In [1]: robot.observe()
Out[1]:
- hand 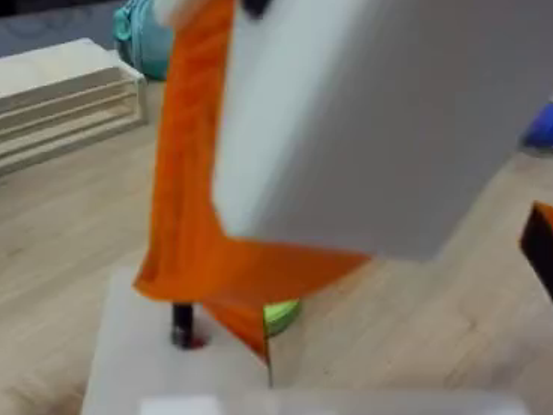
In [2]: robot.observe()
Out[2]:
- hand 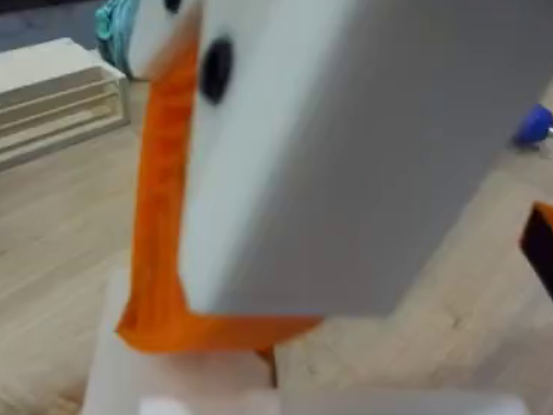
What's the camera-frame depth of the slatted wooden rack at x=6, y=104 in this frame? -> 18.6 inches.
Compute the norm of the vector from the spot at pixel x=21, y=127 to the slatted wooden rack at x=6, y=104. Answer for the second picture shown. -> 0.9 inches.
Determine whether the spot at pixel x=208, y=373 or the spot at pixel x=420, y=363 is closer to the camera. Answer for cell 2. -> The spot at pixel x=208, y=373.
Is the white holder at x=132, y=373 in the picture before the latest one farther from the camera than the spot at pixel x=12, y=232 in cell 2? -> Nope.
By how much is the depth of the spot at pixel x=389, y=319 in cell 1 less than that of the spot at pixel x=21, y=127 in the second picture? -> 4.4 inches.
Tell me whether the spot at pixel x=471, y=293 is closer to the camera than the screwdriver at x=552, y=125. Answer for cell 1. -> Yep.
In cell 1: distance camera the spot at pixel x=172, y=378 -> 4.6 inches.
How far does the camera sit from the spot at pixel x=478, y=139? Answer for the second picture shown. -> 3.1 inches.
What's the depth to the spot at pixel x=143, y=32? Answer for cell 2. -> 5.7 inches.
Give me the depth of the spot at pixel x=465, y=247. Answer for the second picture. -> 17.2 inches.
